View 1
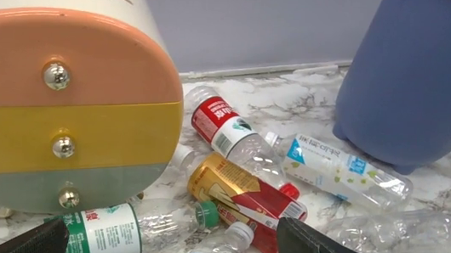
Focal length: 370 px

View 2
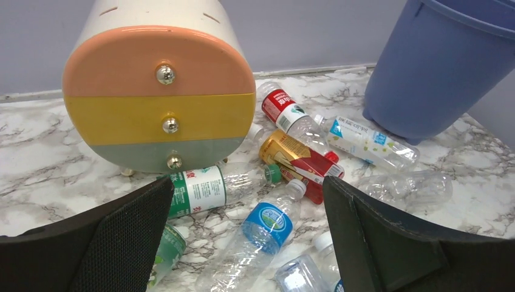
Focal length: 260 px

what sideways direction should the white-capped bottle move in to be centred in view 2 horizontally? left
